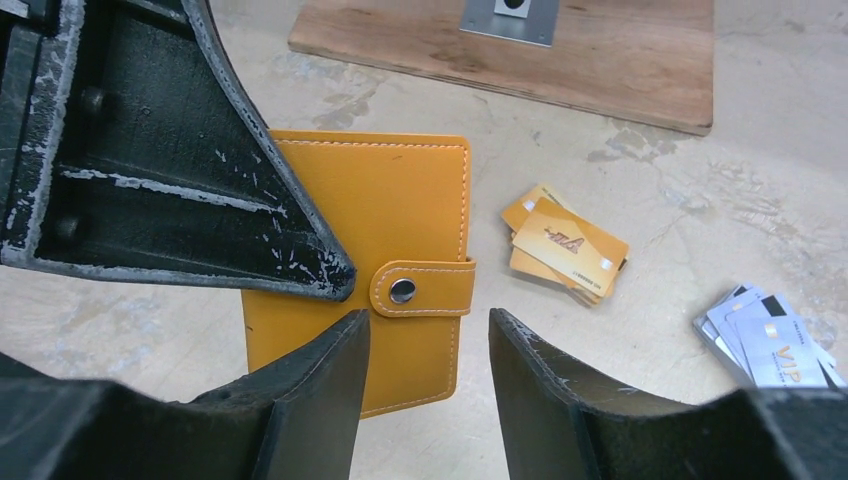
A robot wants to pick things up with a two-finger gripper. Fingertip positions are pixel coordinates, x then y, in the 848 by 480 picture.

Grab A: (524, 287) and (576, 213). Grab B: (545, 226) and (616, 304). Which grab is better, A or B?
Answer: A

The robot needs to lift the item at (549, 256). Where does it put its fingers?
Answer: [[554, 305], [603, 226]]

